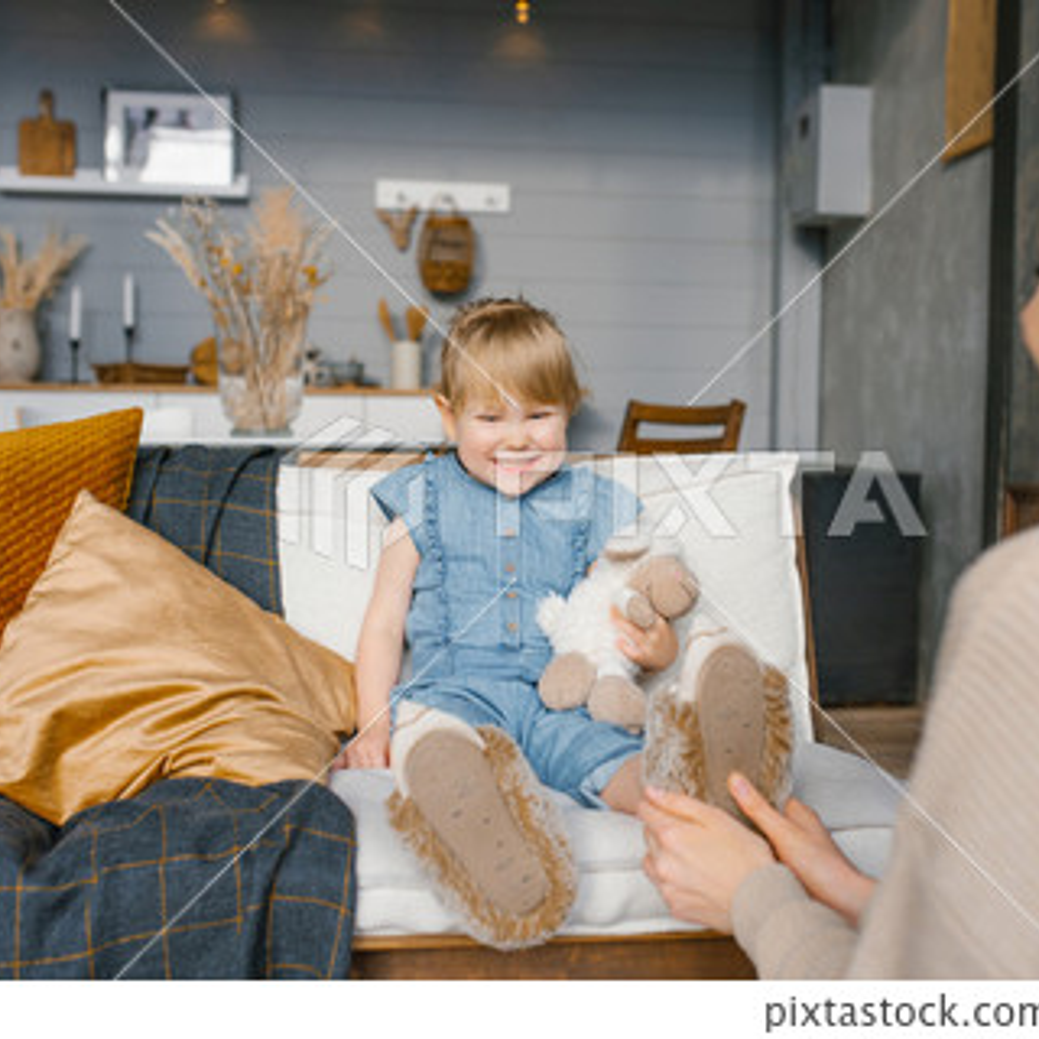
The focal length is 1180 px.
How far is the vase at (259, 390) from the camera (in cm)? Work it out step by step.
Opposite edges: (235, 341), (235, 435)
Actual size: about 21.3 cm
Size in the image = 435 - 341 = 94 px
Distance from the camera = focal length * actual size / size in the image = 1180 * 21.3 / 94 = 267.4 cm
